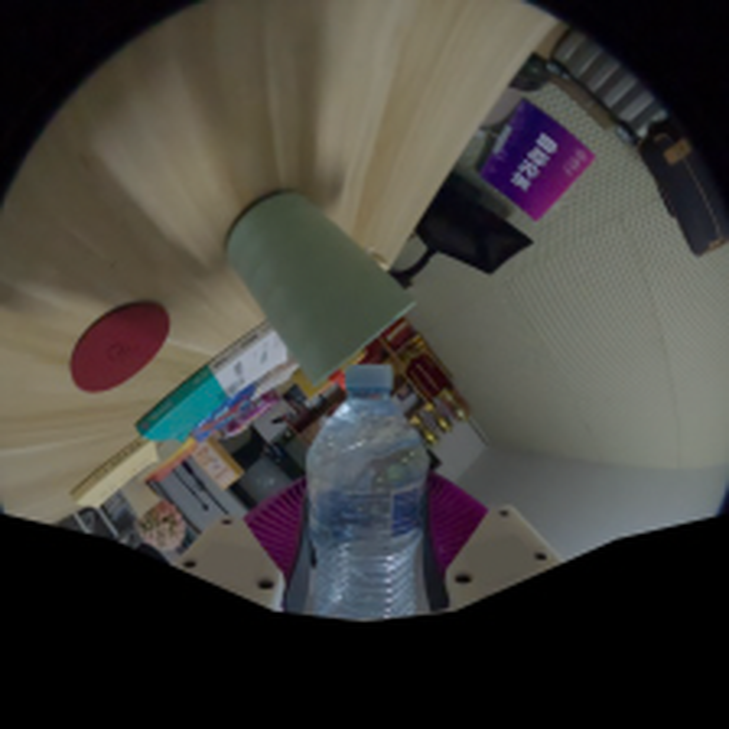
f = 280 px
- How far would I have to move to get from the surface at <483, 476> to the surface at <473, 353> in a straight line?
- 1.7 m
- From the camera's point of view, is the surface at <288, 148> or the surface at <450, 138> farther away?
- The surface at <450, 138>
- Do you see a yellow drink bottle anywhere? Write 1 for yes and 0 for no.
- 0
